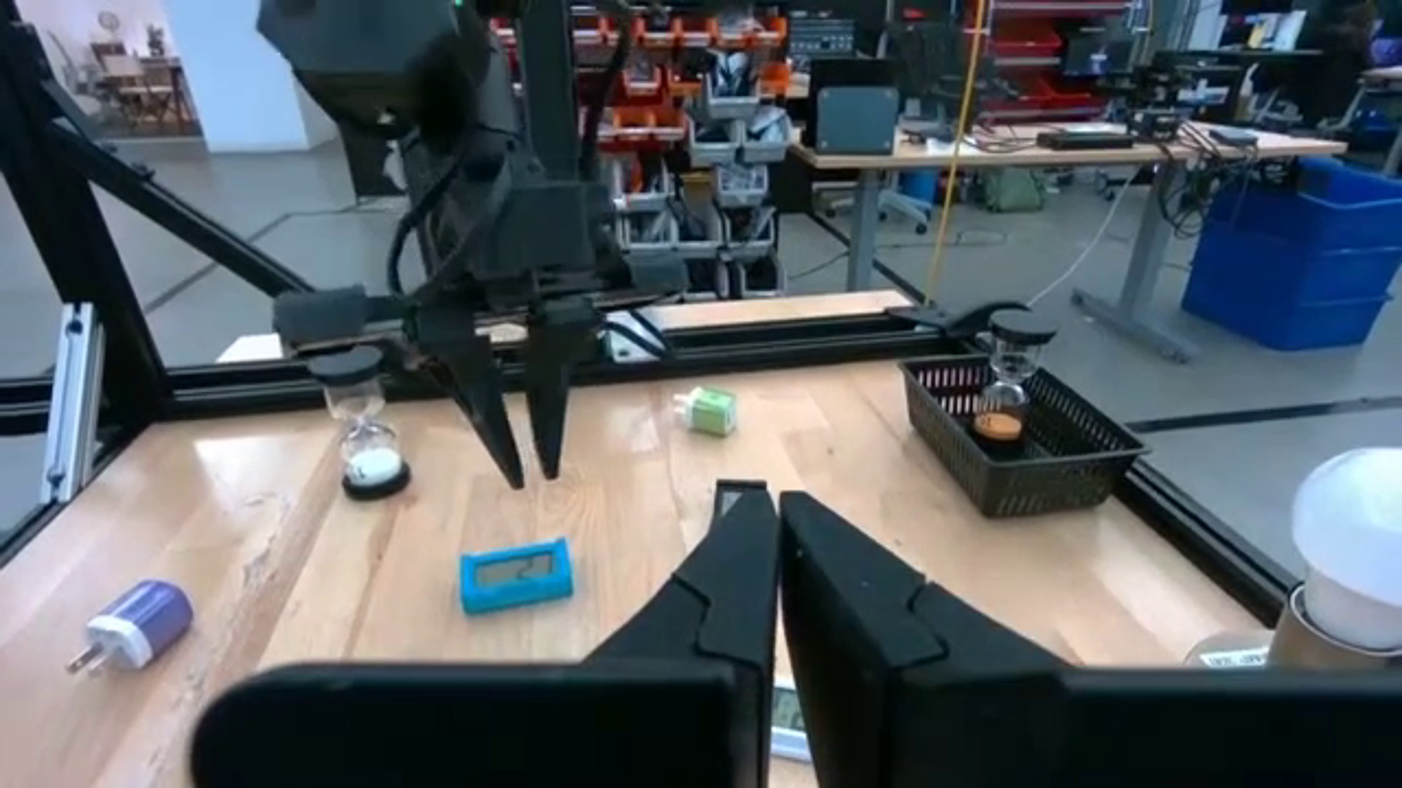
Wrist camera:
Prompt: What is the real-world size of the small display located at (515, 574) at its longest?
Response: 6.4 cm or so.

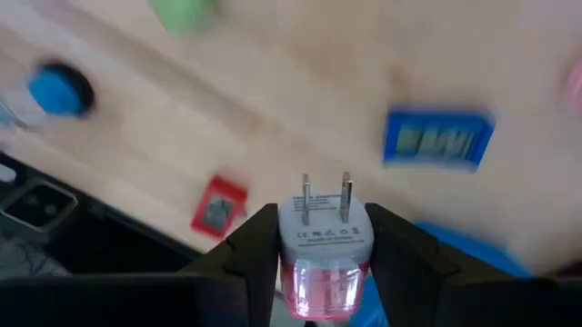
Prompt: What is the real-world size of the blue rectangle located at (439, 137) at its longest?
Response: 6.8 cm or so.

